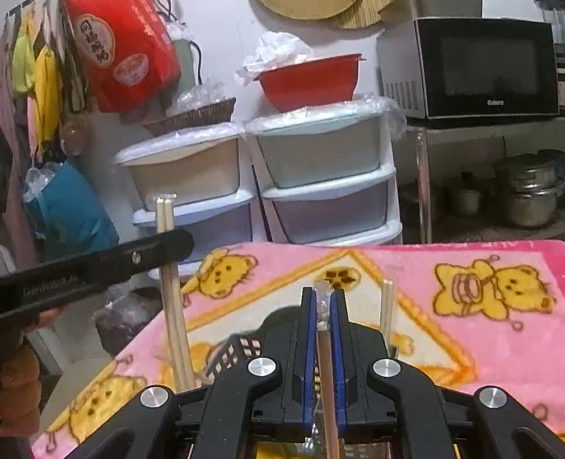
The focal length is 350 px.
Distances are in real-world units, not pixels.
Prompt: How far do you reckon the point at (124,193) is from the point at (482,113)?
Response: 115.5 centimetres

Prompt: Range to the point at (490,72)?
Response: 66.5 centimetres

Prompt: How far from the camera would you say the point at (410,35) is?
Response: 71.9 centimetres

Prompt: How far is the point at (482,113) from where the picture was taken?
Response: 70.9 centimetres

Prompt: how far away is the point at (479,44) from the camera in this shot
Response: 64.5 centimetres

